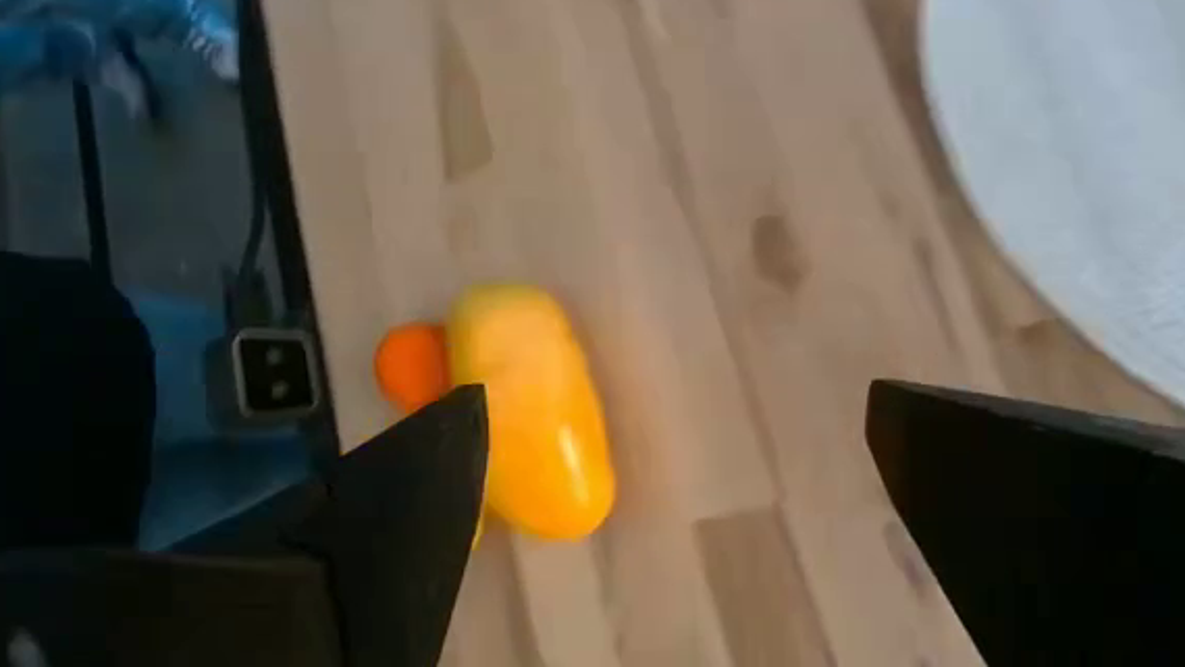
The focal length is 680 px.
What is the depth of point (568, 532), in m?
0.266
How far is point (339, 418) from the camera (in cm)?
36.4
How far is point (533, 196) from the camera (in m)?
0.331
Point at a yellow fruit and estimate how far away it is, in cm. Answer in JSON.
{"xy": [531, 418], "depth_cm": 26.6}
